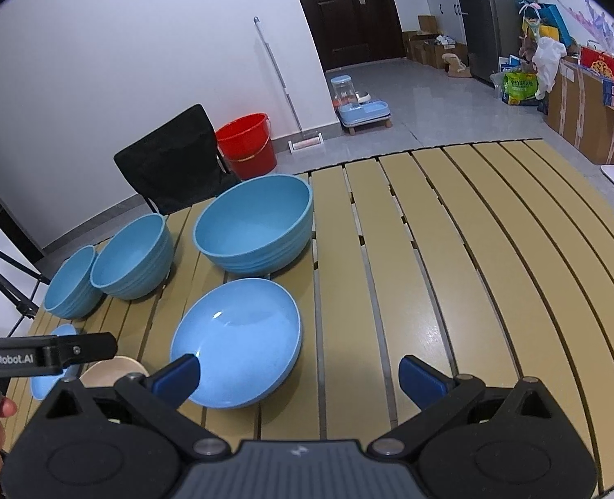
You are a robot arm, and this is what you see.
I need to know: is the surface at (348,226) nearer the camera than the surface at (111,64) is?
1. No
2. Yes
2. Yes
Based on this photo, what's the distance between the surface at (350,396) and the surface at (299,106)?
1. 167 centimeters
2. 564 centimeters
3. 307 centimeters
1. 167 centimeters
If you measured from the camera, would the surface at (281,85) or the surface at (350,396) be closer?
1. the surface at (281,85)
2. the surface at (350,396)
2. the surface at (350,396)
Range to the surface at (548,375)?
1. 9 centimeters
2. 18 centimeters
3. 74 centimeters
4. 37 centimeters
2. 18 centimeters
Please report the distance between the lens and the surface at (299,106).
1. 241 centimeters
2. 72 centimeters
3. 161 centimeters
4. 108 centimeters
3. 161 centimeters
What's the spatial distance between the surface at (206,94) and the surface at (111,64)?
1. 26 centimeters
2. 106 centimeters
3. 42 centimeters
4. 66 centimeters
4. 66 centimeters
